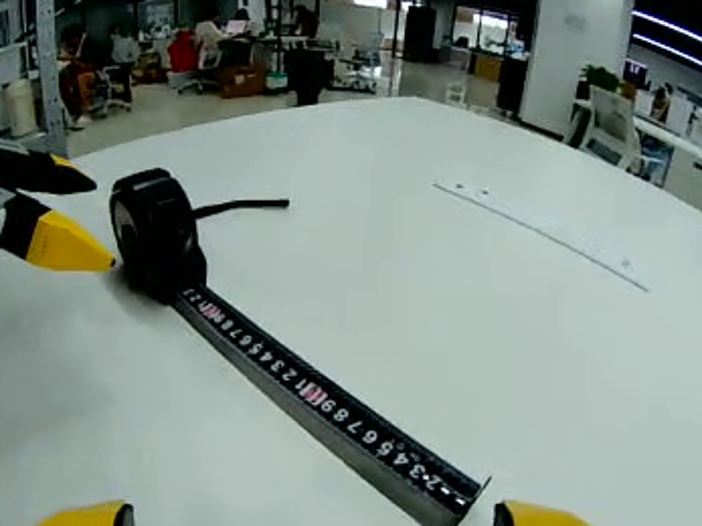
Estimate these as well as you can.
| the spot at pixel x=369, y=118 camera depth | 83.1cm. |
| real distance the spot at pixel x=369, y=118 to the spot at pixel x=413, y=304 | 61.0cm. |
| the spot at pixel x=148, y=518 depth from viewpoint | 15.2cm. |
| the spot at pixel x=45, y=130 distance to camera | 84.0cm. |
| the spot at pixel x=575, y=49 distance to camera | 442.0cm. |
| the spot at pixel x=75, y=5 distance from viewpoint | 418.0cm. |
| camera-to-spot at pixel x=482, y=88 distance | 558.8cm. |
| camera-to-spot at pixel x=413, y=304 distance | 31.4cm. |
